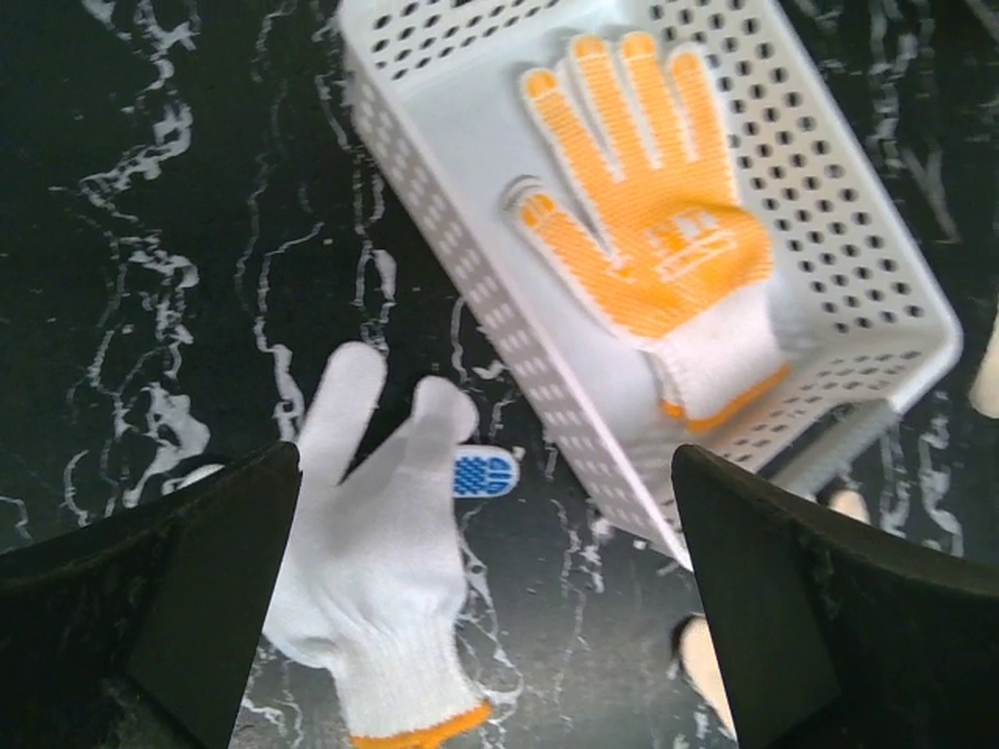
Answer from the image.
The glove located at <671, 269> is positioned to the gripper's right.
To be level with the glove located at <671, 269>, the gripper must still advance 18.8 cm.
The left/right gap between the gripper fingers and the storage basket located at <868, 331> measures 22.7 cm right.
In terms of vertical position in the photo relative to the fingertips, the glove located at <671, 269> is further up.
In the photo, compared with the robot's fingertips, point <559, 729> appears lower.
